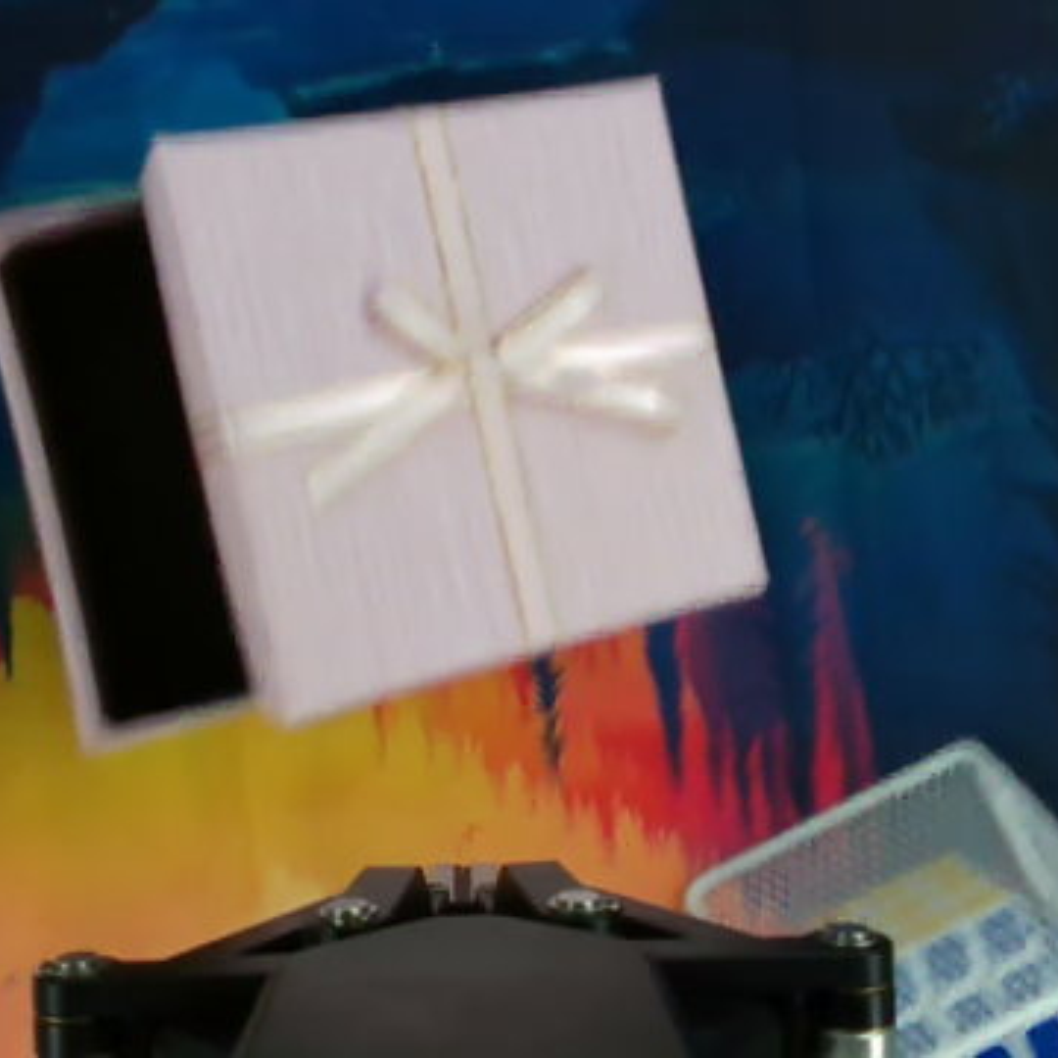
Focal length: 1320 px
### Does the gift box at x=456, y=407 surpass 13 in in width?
no

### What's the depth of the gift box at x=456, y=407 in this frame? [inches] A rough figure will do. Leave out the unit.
14

